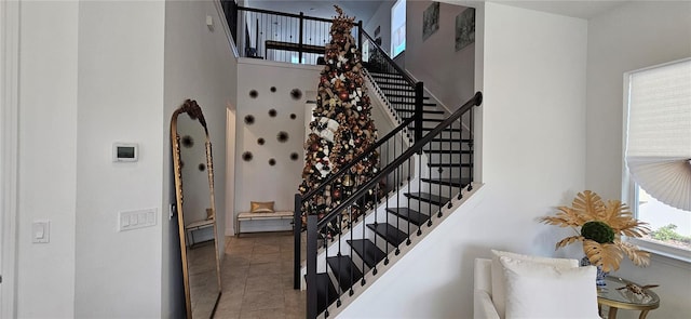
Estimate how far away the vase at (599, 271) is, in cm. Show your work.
Opposite edges: (583, 256), (606, 285)
Real size ≈ 24.8 cm
Size in pixels = sqrt((606 - 583)^2 + (285 - 256)^2) = 37 px
Focal length ≈ 300 px
Depth = focal length * real size / size in pixels = 300 * 24.8 / 37 = 201.1 cm
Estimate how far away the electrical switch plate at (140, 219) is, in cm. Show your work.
Opposite edges: (117, 222), (157, 217)
Real size ≈ 24.9 cm
Size in pixels = sqrt((157 - 117)^2 + (222 - 217)^2) = 40 px
Depth = focal length * real size / size in pixels = 300 * 24.9 / 40 = 186.8 cm
